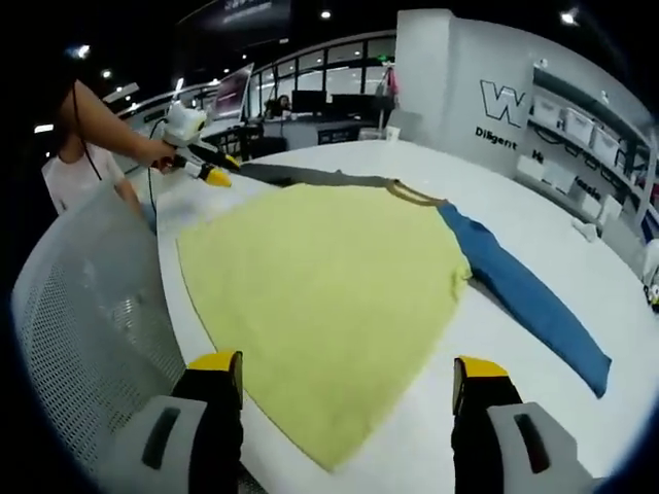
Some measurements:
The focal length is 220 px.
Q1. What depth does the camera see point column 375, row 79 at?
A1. roughly 2.730 metres

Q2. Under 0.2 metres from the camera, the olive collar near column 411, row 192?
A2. no

